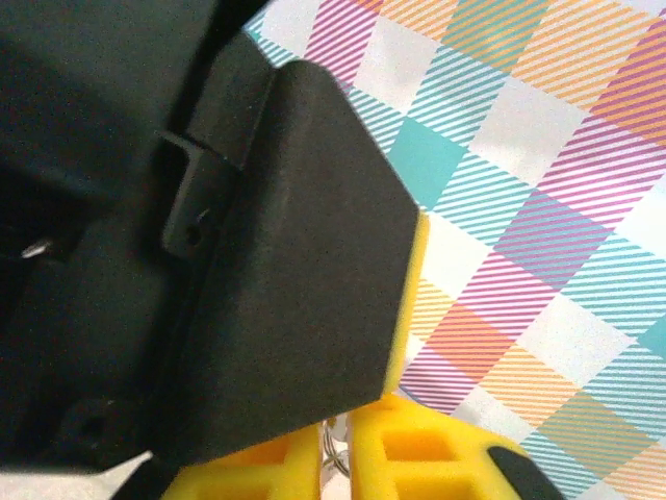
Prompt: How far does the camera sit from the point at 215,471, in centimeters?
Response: Depth: 6.0 cm.

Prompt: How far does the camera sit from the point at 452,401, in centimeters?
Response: Depth: 59.0 cm.

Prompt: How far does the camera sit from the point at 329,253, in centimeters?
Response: Depth: 6.0 cm.

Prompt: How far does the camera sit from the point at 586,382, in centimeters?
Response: Depth: 48.0 cm.

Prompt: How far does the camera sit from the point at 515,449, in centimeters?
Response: Depth: 6.4 cm.

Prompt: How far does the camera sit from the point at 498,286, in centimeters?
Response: Depth: 50.7 cm.

